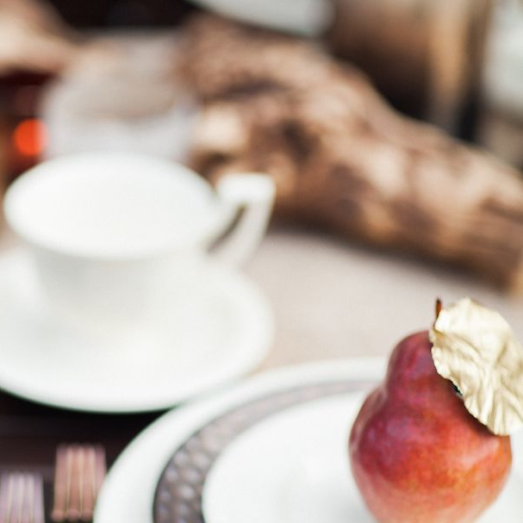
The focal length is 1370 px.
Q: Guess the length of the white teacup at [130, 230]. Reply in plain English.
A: Approximately 0.13 m.
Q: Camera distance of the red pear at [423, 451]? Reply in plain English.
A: Close to 0.53 m.
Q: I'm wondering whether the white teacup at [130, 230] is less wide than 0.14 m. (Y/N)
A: Y
